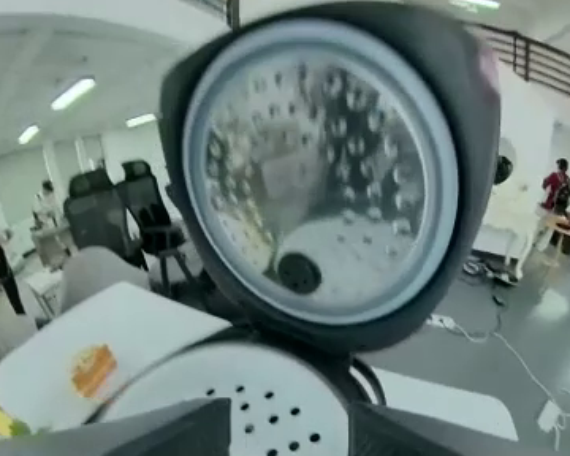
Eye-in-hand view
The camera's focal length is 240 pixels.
I need to know if the spot at (x=116, y=277) is closer than 0.5 m to the camera. Yes or no? -> No
Camera distance of the spot at (x=189, y=271) (meters)? -> 1.432 m
What's the distance to the spot at (x=391, y=113) from the camera position (meters)? -> 0.147 m
Roughly how far is the spot at (x=116, y=277) from the spot at (x=391, y=113) in the actual scene (meters)? -> 1.300 m
Tell me how far it is between the spot at (x=439, y=136) and the spot at (x=189, y=271). [meters] -> 1.507 m
Which is nearer to the camera, would you say: the spot at (x=504, y=323) or the spot at (x=141, y=328)? -> The spot at (x=141, y=328)
What distance is the spot at (x=439, y=136) from the camera at (meters)? -> 0.130 m
